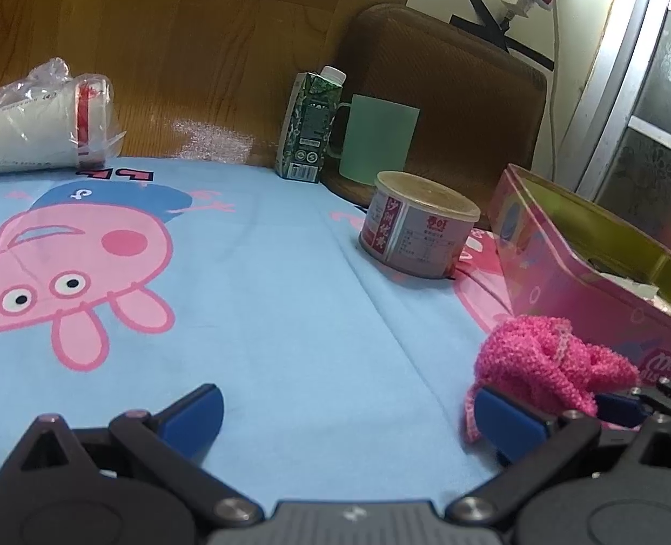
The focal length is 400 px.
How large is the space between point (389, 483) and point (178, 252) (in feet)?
0.594

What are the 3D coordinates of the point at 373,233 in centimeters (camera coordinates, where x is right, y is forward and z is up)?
(2.8, 30.4, 3.0)

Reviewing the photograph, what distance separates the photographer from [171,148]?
16.50 inches

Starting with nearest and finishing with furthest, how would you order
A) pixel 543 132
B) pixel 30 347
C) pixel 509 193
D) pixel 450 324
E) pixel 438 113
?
pixel 30 347
pixel 450 324
pixel 509 193
pixel 438 113
pixel 543 132

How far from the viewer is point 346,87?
46.8cm

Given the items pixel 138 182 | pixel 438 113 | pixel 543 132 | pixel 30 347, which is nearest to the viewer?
pixel 30 347

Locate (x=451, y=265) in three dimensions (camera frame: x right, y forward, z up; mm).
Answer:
(89, 300, 6)

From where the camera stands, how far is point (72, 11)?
11.81 inches

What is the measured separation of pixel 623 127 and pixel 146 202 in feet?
2.521

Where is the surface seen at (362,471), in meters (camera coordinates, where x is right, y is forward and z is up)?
(0.010, 0.143, -0.077)

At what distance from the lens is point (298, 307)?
0.735 feet

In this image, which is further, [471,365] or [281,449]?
[471,365]

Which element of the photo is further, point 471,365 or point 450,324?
point 450,324

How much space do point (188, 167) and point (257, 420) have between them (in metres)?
0.309

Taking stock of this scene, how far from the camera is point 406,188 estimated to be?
11.53 inches

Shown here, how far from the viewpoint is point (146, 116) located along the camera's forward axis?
403mm

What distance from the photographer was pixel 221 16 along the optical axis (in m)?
0.371

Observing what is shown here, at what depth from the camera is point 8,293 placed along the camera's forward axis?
161 mm

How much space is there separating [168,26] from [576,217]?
56.9cm

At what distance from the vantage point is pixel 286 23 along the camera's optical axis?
403 mm

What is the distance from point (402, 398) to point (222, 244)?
0.504ft

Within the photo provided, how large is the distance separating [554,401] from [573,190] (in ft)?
2.233

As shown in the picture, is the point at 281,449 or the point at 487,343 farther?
the point at 487,343
